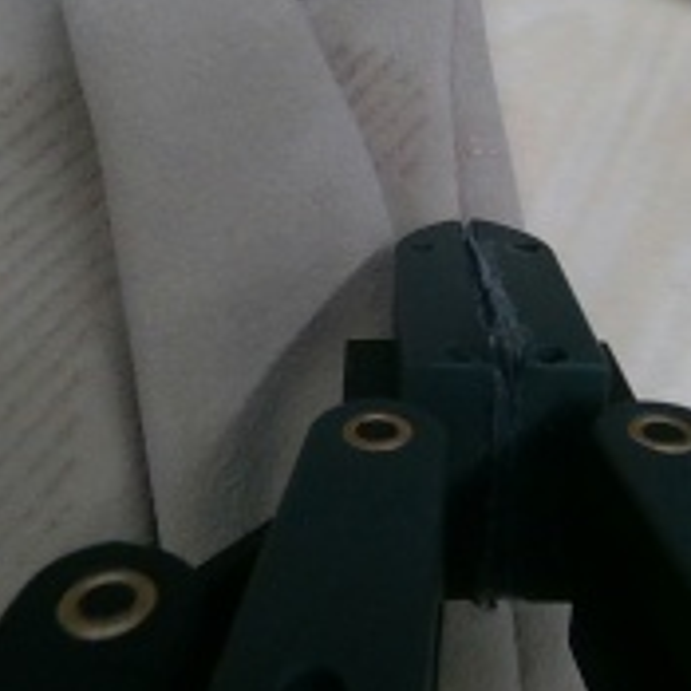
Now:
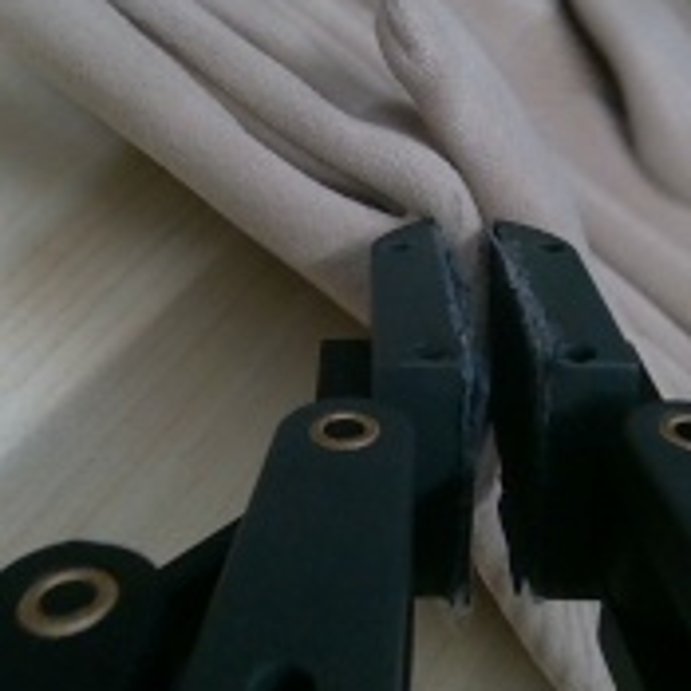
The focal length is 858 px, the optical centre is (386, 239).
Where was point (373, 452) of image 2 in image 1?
on the gripper
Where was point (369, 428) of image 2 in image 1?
on the gripper
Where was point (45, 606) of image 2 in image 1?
on the gripper
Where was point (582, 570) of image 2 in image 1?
on the gripper
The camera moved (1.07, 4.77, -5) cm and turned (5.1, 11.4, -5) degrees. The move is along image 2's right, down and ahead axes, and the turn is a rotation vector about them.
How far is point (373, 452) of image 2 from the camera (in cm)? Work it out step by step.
Match in image 1: it moves with the camera, so can't triangulate
Estimated depth ~ 6.8 cm
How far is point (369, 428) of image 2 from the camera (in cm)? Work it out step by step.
Match in image 1: it moves with the camera, so can't triangulate
Estimated depth ~ 7.2 cm
